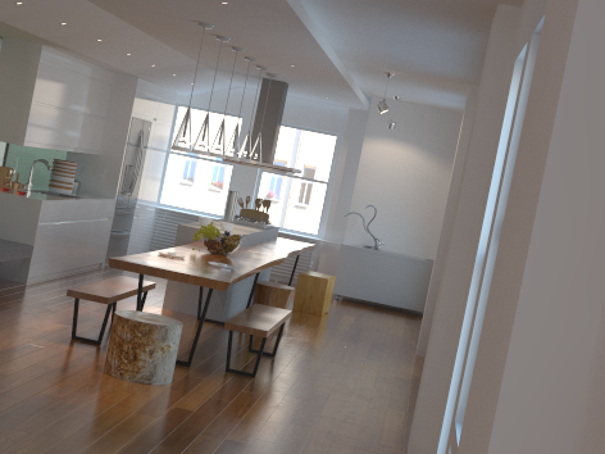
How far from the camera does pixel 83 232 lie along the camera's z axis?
1243 cm

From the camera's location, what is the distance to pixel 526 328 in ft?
5.66

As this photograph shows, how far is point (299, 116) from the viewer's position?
15.7 m

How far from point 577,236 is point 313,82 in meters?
10.7

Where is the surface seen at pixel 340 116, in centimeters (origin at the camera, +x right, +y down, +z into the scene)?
(52, -153, 1566)

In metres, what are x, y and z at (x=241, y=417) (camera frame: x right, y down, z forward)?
(-0.38, 1.18, 7.08)

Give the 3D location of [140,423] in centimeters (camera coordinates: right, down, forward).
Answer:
(-91, 111, 644)

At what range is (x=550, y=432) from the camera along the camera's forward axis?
1.72 metres

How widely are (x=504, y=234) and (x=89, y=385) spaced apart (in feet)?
17.2

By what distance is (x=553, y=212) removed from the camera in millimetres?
1714

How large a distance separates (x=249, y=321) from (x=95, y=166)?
5.45 meters

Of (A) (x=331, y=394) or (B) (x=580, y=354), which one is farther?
(A) (x=331, y=394)

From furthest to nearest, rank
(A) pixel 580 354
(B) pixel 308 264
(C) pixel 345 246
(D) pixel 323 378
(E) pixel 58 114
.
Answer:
(B) pixel 308 264 → (C) pixel 345 246 → (E) pixel 58 114 → (D) pixel 323 378 → (A) pixel 580 354

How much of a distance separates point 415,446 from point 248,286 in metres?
5.91

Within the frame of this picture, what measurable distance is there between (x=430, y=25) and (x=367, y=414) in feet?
8.89

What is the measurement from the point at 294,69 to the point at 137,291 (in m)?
3.63

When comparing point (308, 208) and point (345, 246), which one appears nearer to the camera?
point (345, 246)

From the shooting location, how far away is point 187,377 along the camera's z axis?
314 inches

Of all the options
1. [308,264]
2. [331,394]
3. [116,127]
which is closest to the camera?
[331,394]

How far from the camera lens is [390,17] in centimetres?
768

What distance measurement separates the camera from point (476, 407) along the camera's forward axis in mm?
2144

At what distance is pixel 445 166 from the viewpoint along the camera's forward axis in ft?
49.1

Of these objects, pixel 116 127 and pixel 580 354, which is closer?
pixel 580 354
